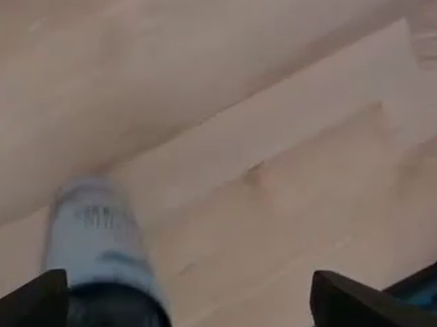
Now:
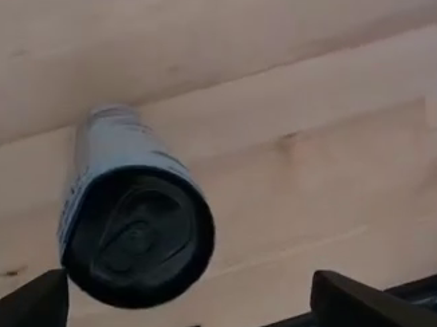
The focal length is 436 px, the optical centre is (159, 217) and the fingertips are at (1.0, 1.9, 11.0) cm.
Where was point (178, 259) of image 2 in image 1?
out of view
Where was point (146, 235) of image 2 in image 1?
out of view
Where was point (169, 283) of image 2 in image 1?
out of view
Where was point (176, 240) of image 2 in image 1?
out of view
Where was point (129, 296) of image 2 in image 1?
out of view
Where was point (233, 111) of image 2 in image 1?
[197, 157]
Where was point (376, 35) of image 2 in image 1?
[316, 56]
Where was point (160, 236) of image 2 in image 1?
out of view
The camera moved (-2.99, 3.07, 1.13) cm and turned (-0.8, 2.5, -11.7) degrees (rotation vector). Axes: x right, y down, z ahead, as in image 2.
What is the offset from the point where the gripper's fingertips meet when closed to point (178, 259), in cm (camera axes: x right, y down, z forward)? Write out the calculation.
Same point in image 1: out of view, so can't triangulate
Estimated depth: about 15.6 cm
Right of the camera = (x - centre x) * depth / focal length = (178 - 159) * 15.6 / 436 = 0.7 cm
Down from the camera = (y - centre y) * depth / focal length = (259 - 217) * 15.6 / 436 = 1.5 cm
From the fingertips = (right, down, depth) - fingertips = (0.7, 1.5, 15.6) - (1.0, 1.9, 11.0) = (-0.3, -0.4, 4.6) cm
Between the fingers? no
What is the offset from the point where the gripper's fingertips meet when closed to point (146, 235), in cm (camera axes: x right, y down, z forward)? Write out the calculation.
Same point in image 1: out of view, so can't triangulate
Estimated depth: about 15.2 cm
Right of the camera = (x - centre x) * depth / focal length = (146 - 159) * 15.2 / 436 = -0.5 cm
Down from the camera = (y - centre y) * depth / focal length = (235 - 217) * 15.2 / 436 = 0.6 cm
From the fingertips = (right, down, depth) - fingertips = (-0.5, 0.6, 15.2) - (1.0, 1.9, 11.0) = (-1.5, -1.3, 4.2) cm
Between the fingers? no
